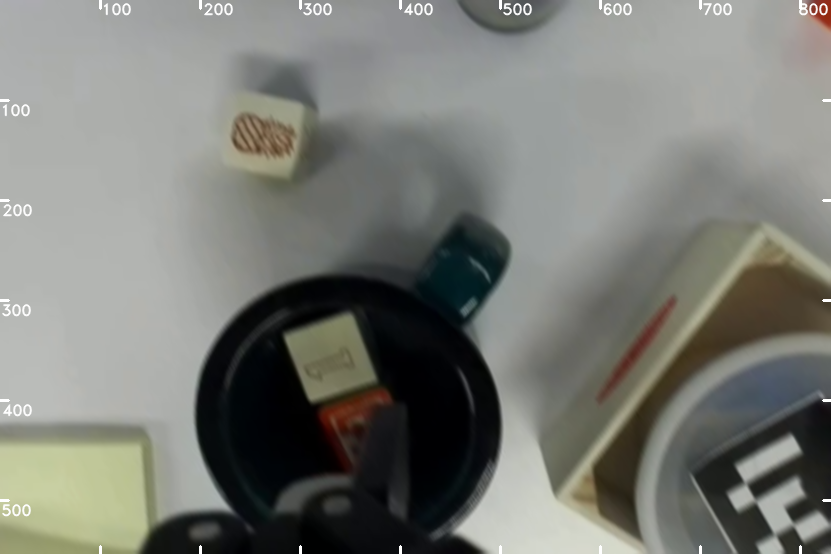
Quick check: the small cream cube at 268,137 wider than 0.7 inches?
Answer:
yep
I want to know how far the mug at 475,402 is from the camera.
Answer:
10.3 inches
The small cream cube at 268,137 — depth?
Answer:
11.5 inches
